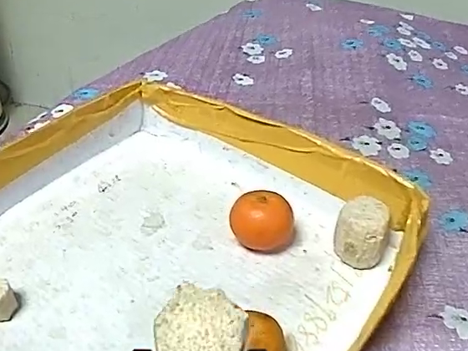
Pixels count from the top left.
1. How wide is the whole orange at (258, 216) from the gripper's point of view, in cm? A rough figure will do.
Around 3 centimeters
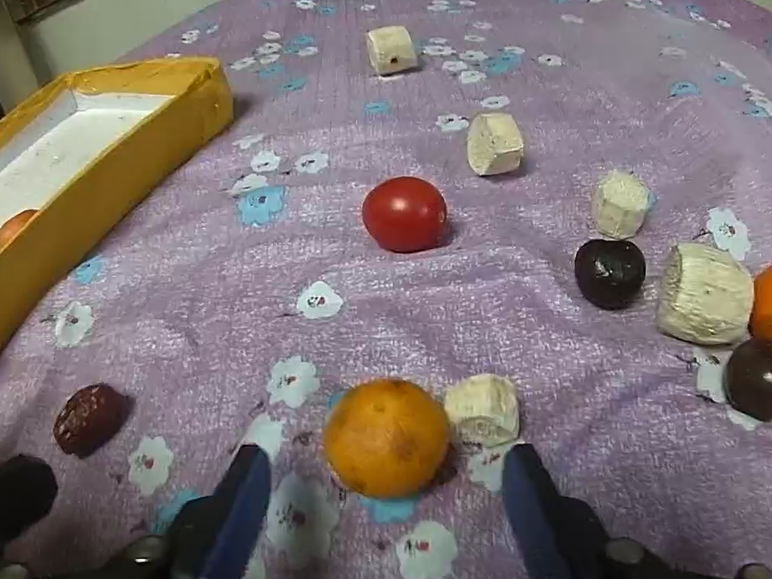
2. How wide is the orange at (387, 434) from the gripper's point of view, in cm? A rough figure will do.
Around 3 centimeters
